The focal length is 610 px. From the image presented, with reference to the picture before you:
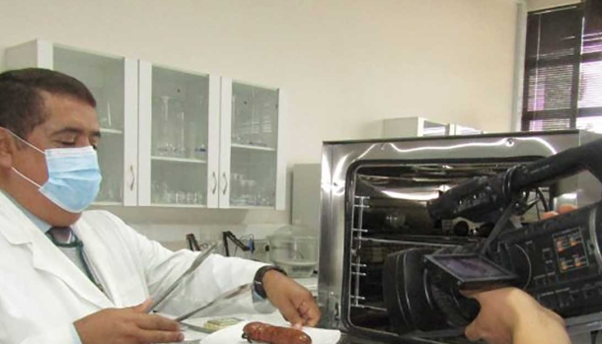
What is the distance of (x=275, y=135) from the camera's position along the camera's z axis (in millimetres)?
3362

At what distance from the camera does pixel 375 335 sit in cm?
143

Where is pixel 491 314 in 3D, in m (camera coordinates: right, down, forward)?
(0.25, 0.19, 0.78)

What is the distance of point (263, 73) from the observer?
3.73 meters

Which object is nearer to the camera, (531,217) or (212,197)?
(531,217)

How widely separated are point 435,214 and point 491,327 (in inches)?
13.7

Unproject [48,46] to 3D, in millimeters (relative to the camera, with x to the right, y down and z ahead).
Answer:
(-1017, -503, 2508)

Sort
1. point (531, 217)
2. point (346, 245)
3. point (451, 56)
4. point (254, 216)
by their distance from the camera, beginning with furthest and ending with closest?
1. point (451, 56)
2. point (254, 216)
3. point (346, 245)
4. point (531, 217)

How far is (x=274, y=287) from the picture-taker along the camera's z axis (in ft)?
5.04

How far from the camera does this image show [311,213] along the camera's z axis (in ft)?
11.9

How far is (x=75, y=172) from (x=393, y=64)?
138 inches

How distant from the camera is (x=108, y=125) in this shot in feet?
8.96

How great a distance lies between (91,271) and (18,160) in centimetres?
30

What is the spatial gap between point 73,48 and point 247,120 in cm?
101

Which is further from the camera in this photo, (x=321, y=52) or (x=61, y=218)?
(x=321, y=52)

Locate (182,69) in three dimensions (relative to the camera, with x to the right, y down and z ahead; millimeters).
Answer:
(-575, -494, 2987)

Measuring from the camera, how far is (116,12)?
308 centimetres

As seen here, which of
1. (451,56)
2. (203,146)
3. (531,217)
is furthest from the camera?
(451,56)

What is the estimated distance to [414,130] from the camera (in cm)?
419

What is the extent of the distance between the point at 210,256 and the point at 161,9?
1.94m

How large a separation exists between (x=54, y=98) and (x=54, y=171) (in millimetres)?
164

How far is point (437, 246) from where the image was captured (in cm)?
132

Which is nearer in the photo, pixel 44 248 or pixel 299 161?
pixel 44 248
